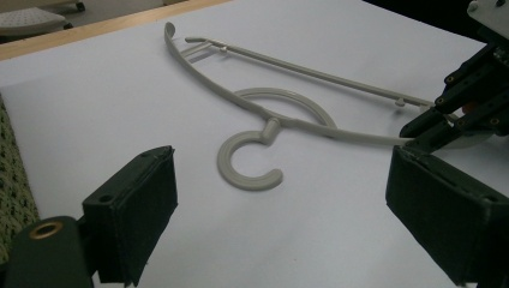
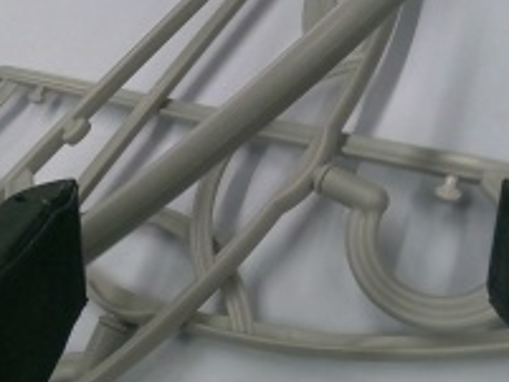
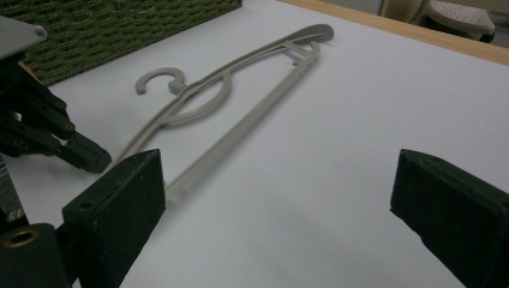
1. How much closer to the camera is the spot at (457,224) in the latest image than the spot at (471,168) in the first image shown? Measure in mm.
178 mm.
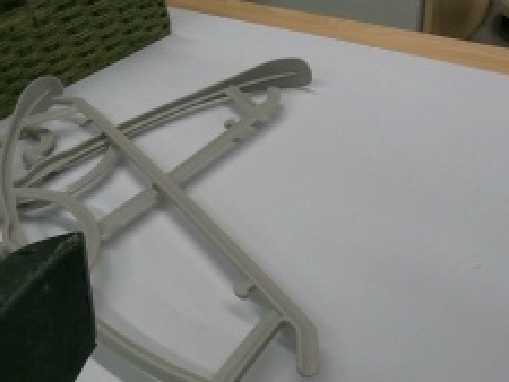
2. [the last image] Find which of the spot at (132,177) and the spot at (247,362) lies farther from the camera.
The spot at (132,177).
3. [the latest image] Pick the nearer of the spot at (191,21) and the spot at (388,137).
The spot at (388,137).
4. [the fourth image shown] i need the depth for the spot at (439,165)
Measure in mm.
333 mm.
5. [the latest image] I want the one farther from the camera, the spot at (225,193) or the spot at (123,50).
The spot at (123,50).
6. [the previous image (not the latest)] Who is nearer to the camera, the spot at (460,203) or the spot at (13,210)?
The spot at (460,203).
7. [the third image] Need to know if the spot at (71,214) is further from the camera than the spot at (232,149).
No.
